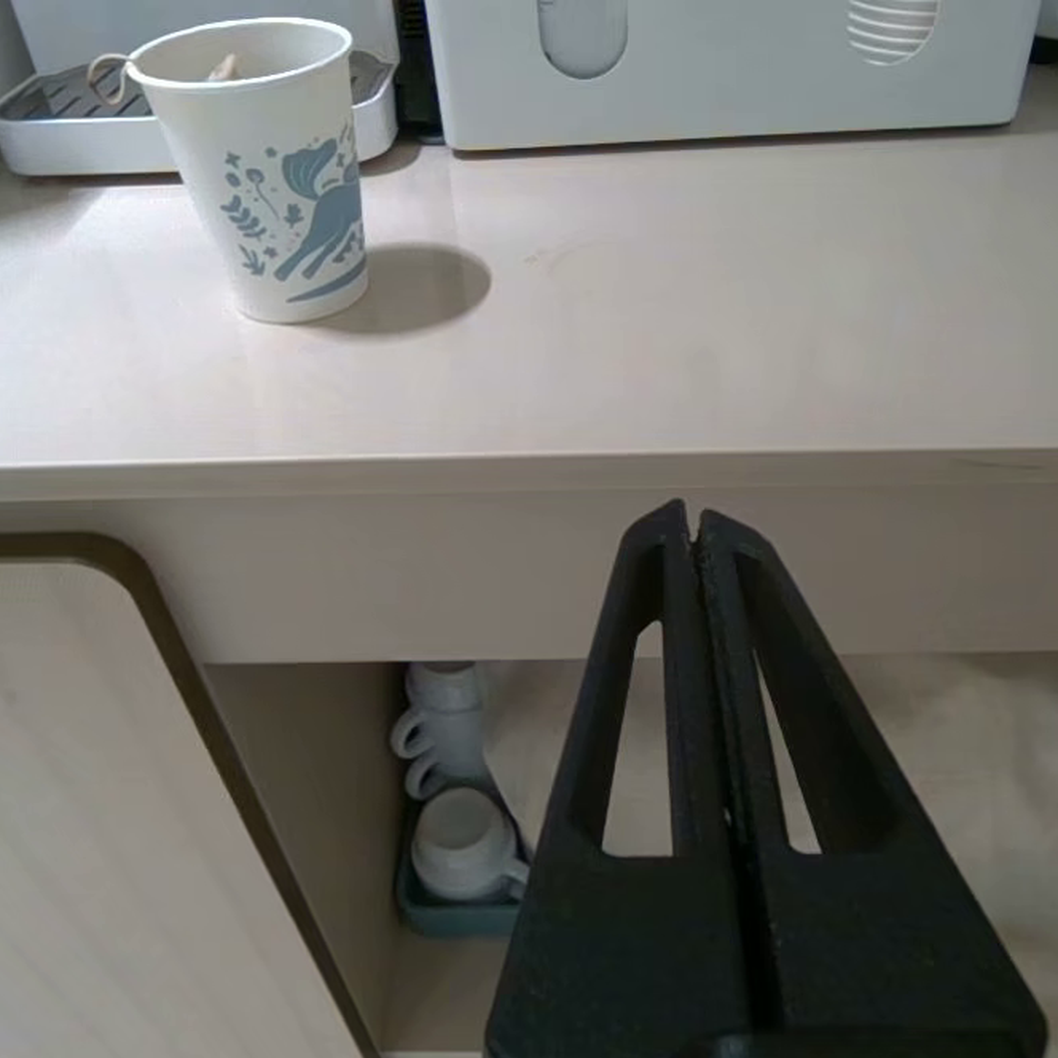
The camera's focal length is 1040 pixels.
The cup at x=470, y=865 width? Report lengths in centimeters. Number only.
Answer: 8
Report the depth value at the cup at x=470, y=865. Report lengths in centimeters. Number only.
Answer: 71
